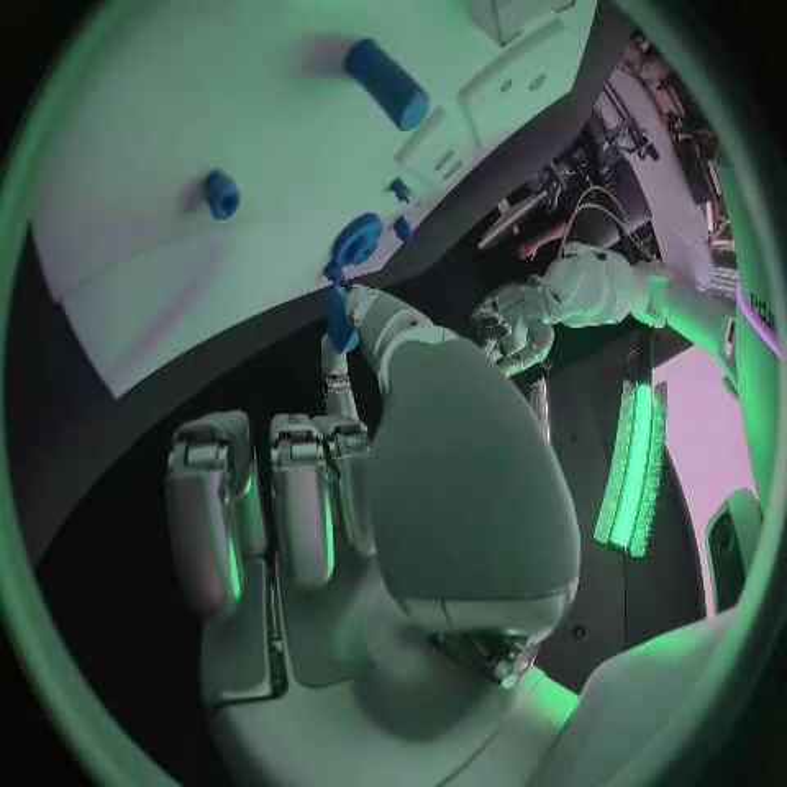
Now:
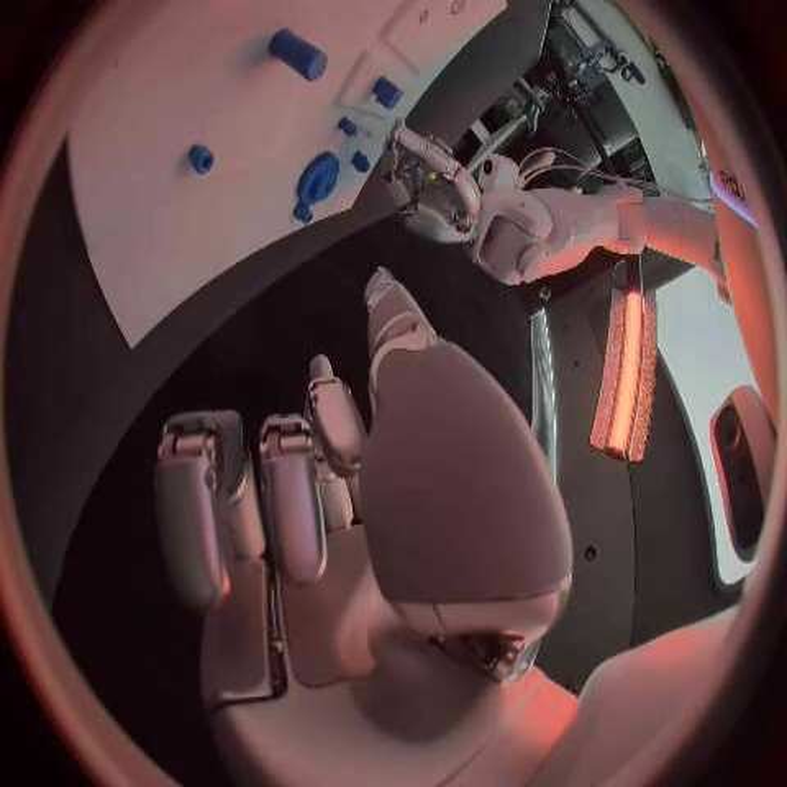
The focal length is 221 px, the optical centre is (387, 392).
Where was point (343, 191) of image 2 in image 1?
[379, 255]
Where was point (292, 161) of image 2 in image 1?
[334, 217]
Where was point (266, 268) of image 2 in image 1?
[283, 322]
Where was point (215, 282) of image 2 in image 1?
[224, 334]
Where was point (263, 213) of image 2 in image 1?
[290, 269]
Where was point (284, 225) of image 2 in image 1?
[311, 283]
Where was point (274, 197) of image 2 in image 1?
[306, 253]
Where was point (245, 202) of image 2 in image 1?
[271, 255]
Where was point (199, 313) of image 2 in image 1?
[201, 364]
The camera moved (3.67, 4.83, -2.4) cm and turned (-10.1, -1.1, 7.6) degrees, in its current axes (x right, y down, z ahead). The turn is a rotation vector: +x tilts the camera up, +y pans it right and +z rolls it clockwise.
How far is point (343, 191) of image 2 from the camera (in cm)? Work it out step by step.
Match in image 1: (379, 255)
Lens distortion: too large to triangulate
Depth by eye ≈ 29.9 cm
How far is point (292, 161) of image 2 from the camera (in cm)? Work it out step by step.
Match in image 1: (334, 217)
Lens distortion: too large to triangulate
Depth by eye ≈ 16.3 cm
